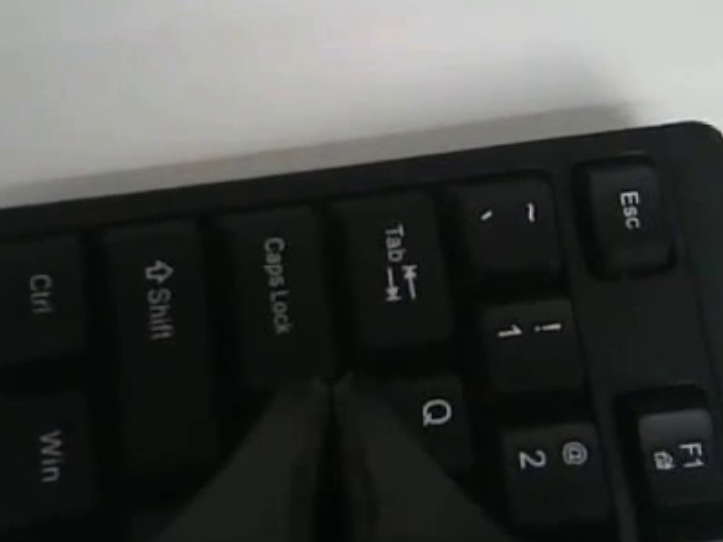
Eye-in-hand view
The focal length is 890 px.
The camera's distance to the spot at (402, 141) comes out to one hundred sixty millimetres.
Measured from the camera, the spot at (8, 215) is one hundred forty-two millimetres away.
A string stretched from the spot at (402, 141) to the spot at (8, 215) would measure sixty-nine millimetres.
